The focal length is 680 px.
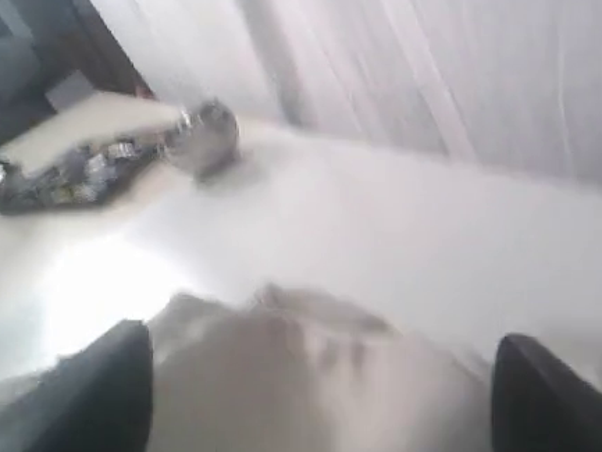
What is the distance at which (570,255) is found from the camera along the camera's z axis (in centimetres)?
60.0

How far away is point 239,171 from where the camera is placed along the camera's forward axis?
1221 mm

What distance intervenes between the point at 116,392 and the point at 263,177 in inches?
41.23

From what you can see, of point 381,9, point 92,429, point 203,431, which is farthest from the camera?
point 381,9

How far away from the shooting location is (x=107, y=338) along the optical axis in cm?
10.8

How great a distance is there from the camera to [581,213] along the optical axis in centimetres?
64.6

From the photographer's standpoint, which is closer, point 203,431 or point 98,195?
point 203,431

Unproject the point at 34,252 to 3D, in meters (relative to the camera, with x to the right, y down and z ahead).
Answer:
(-0.516, 0.050, 1.358)

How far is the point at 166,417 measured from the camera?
0.404 metres

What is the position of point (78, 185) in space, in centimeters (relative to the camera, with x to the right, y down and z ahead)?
(-49.1, -9.0, 153.7)

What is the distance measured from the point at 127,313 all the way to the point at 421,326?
1.499 ft

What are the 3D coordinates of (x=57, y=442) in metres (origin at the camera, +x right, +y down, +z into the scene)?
(-0.028, 0.025, 0.082)

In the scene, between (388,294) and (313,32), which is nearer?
(388,294)

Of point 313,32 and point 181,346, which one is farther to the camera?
point 313,32

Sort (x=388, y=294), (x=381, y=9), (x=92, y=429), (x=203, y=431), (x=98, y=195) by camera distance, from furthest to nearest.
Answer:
(x=98, y=195) → (x=381, y=9) → (x=388, y=294) → (x=203, y=431) → (x=92, y=429)

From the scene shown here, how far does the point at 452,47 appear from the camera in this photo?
82.6 centimetres

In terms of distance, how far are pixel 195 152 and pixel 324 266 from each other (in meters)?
0.451

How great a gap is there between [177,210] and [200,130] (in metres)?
0.146

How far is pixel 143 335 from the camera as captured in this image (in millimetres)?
113

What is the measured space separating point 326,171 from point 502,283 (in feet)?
1.515

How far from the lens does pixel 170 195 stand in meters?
1.283

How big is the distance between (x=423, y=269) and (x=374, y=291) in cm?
5.4

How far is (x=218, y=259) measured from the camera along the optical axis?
3.081 ft
